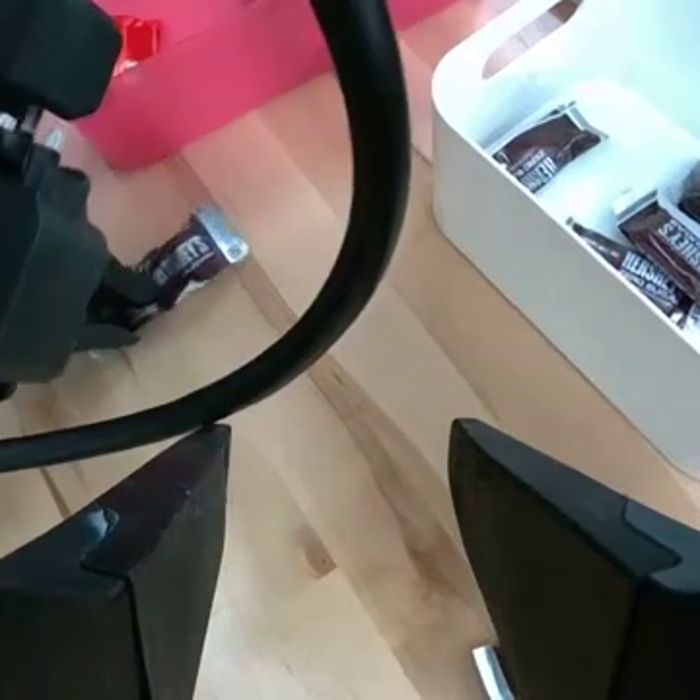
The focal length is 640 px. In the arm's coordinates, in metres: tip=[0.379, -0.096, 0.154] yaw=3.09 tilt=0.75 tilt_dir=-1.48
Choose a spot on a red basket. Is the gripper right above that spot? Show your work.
Red basket: pixel (257, 88)
Spot straight below the gripper: (373, 538)
Error right in the picture ≈ -0.047 m
Error up in the picture ≈ 0.211 m
Picture right, in the arm's axes = (cos(yaw), sin(yaw)) = (cos(3.09), sin(3.09)) = (-0.999, 0.052)
Picture up, in the arm's axes = (-sin(yaw), cos(yaw)) = (-0.052, -0.999)
Move = error right × picture right + error up × picture up = -0.047 × (-0.999, 0.052) + 0.211 × (-0.052, -0.999) = (0.036, -0.213) m
New position = tip + move = (0.379, -0.096) + (0.036, -0.213) = (0.415, -0.309) m
Length of the move = √(0.036² + (-0.213)²) = 0.216 m
Lined up (within 0.02 m)? 0.216 ≥ 0.02, so no
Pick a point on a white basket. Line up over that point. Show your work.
White basket: pixel (687, 407)
Spot straight below the gripper: (373, 538)
Error right in the picture ≈ 0.108 m
Error up in the picture ≈ 0.037 m
Picture right, in the arm's axes = (cos(yaw), sin(yaw)) = (cos(3.09), sin(3.09)) = (-0.999, 0.052)
Picture up, in the arm's axes = (-sin(yaw), cos(yaw)) = (-0.052, -0.999)
Move = error right × picture right + error up × picture up = 0.108 × (-0.999, 0.052) + 0.037 × (-0.052, -0.999) = (-0.110, -0.031) m
New position = tip + move = (0.379, -0.096) + (-0.110, -0.031) = (0.269, -0.127) m
Length of the move = √((-0.110)² + (-0.031)²) = 0.114 m
Lined up already (within 0.02 m)? 0.114 ≥ 0.02, so no
